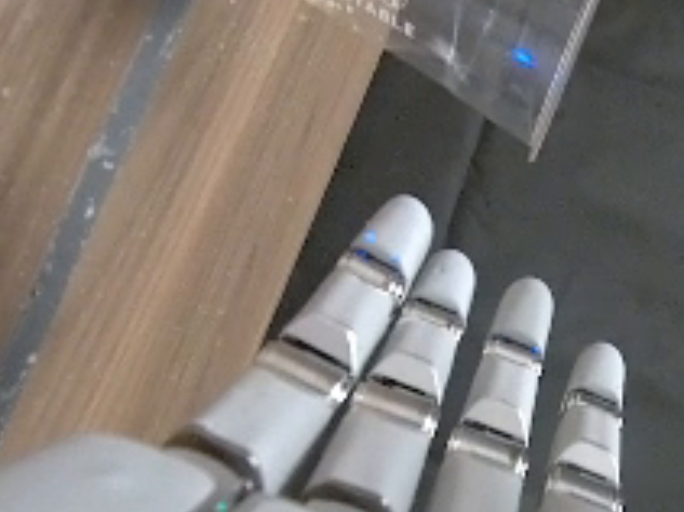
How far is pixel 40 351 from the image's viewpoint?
261mm

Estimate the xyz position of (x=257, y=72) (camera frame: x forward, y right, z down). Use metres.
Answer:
(0.352, -0.031, -0.071)

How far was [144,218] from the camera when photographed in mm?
297

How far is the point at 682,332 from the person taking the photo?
1.626 ft

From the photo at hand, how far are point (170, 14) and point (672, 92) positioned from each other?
399 mm

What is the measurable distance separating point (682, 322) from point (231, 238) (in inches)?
12.74

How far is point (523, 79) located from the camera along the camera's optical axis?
0.653 feet

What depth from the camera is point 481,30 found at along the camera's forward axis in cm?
20.1

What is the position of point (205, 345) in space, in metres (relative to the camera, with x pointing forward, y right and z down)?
(0.406, -0.065, 0.045)

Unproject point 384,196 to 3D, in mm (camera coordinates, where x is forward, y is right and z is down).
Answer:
(542, 35, -38)

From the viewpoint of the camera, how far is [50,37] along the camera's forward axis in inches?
8.59

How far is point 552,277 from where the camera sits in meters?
0.52

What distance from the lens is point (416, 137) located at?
0.55 metres

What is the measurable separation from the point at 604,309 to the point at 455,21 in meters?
0.35

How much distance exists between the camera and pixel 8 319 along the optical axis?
0.24 metres

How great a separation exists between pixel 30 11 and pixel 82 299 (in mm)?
95
